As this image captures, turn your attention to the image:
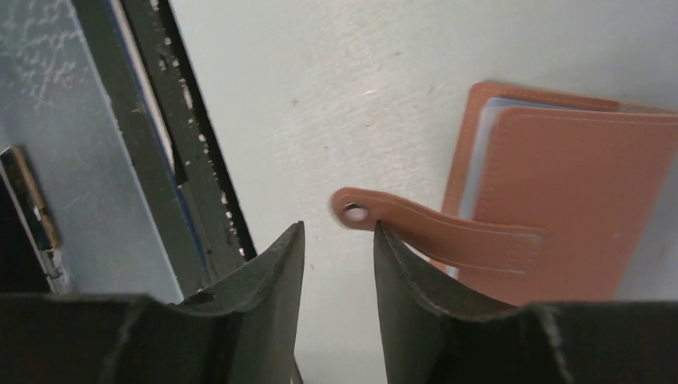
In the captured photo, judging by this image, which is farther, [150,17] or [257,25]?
[150,17]

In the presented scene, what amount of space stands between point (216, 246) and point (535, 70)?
27.5 cm

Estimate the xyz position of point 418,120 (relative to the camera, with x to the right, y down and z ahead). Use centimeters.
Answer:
(4.1, -3.8, 18.5)

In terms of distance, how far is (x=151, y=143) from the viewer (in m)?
0.317

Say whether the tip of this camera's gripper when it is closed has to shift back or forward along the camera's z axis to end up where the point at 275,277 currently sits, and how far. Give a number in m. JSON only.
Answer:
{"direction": "back", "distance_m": 0.061}

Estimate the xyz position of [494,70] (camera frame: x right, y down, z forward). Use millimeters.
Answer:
(71, -57, 159)

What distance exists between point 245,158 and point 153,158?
11.9 cm

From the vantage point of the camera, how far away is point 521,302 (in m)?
0.133

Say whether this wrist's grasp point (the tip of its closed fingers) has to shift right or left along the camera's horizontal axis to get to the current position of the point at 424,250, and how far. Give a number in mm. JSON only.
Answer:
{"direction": "right", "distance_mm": 34}

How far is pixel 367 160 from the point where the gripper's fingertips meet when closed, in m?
0.071

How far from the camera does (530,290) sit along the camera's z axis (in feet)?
0.429

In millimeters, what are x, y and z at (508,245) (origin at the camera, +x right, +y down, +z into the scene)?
(61, 19, 125)

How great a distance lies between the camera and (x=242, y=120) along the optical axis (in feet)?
0.836

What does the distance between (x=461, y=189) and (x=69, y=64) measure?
423mm

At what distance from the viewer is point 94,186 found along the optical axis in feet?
1.345

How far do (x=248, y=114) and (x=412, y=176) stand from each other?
0.131 meters

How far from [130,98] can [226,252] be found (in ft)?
0.555

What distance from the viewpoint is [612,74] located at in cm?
13.7

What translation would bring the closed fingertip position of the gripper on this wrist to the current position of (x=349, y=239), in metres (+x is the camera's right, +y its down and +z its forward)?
(0.007, 0.015, 0.082)

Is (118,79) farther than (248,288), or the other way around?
(118,79)

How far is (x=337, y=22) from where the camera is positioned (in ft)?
0.638

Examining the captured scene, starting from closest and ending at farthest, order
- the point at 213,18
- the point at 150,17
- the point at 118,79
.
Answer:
the point at 213,18 < the point at 150,17 < the point at 118,79

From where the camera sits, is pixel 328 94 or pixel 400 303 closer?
pixel 400 303

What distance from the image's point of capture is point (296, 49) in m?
0.214

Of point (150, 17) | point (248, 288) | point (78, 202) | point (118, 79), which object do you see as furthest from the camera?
point (78, 202)

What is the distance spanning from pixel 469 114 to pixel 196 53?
210mm

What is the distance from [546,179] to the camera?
0.382ft
